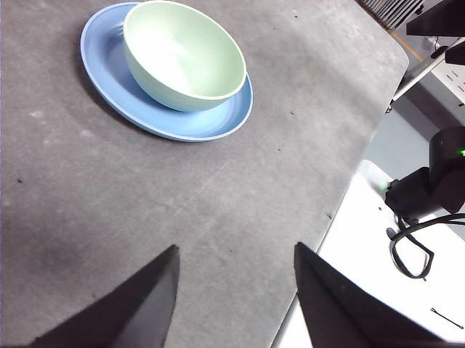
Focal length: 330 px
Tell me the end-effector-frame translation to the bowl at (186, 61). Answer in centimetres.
It's 6.6 centimetres left, 5.8 centimetres up and 33.5 centimetres forward in the gripper's frame.
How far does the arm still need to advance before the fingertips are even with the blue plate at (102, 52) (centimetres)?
Looks like 27.8 centimetres.
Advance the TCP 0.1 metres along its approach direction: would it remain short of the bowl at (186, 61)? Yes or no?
Yes.
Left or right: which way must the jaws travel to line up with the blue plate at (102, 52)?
It's left for the blue plate at (102, 52).
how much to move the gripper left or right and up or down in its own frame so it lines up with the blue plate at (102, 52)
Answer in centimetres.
It's 14.8 centimetres left and 6.9 centimetres up.
